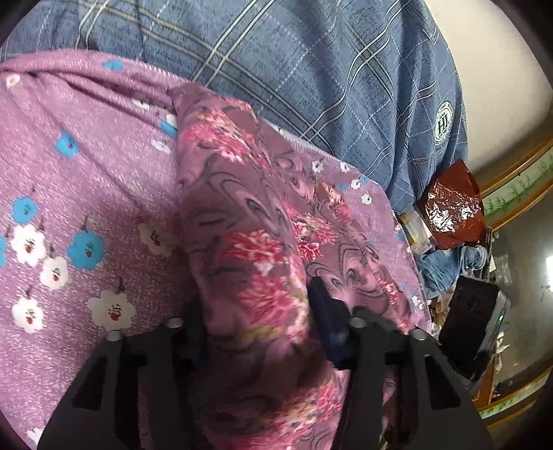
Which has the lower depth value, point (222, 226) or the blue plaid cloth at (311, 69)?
point (222, 226)

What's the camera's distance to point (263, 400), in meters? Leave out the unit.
0.067

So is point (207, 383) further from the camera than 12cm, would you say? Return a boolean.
false

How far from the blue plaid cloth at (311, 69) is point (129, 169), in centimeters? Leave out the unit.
21.1

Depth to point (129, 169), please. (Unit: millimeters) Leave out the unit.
114

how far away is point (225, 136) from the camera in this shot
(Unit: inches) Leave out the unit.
4.9

